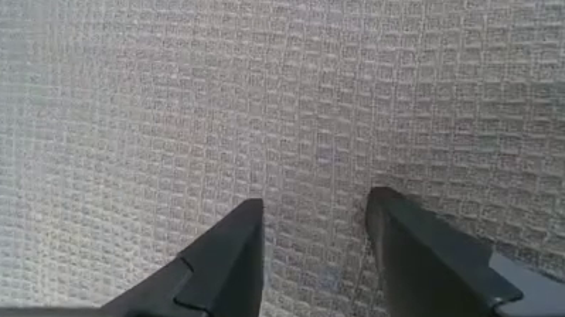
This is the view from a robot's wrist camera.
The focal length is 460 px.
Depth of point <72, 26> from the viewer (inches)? 5.4 inches
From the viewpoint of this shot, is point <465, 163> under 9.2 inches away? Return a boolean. true
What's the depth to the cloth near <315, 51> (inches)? 4.4 inches
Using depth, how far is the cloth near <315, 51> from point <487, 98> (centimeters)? 4.1 centimeters
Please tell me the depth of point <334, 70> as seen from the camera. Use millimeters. 110 millimeters
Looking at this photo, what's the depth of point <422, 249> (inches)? 3.2 inches
